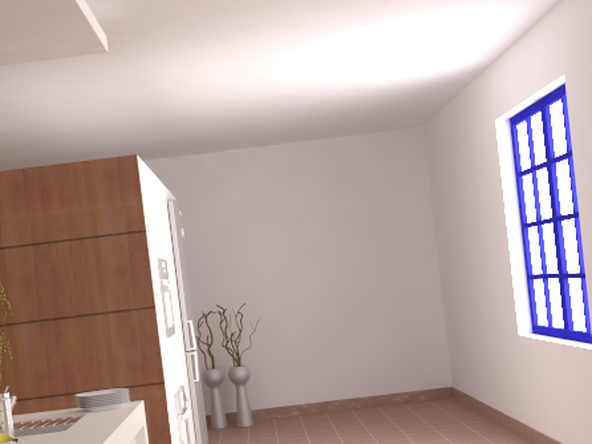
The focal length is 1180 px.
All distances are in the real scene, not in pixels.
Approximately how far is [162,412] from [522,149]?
10.6ft

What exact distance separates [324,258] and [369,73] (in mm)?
3471

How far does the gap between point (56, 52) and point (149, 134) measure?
402cm

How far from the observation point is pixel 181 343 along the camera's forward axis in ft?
25.6

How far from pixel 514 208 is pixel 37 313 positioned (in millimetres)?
3408

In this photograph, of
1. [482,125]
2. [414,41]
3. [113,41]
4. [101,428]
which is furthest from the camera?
[482,125]

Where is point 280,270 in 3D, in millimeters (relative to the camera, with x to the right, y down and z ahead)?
(-142, 448, 10865)

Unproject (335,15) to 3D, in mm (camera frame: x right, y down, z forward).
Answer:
(185, -989, 5828)

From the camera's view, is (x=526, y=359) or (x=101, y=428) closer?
(x=101, y=428)

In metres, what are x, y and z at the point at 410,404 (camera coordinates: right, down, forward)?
(1.04, 1.66, 10.65)

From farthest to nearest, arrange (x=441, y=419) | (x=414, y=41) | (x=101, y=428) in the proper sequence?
(x=441, y=419) → (x=414, y=41) → (x=101, y=428)

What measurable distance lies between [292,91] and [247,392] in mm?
3764

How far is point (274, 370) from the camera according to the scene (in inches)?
426

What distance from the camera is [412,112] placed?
986 cm

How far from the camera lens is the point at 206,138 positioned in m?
9.88

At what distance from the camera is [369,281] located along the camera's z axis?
10.9 metres

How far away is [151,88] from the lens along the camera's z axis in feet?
23.5

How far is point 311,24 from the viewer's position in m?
5.96

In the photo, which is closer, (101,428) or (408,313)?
(101,428)

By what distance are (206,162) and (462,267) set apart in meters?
2.64

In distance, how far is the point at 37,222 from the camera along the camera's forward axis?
20.1 feet

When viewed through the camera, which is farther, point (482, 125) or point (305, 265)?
point (305, 265)

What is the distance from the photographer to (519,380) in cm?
802
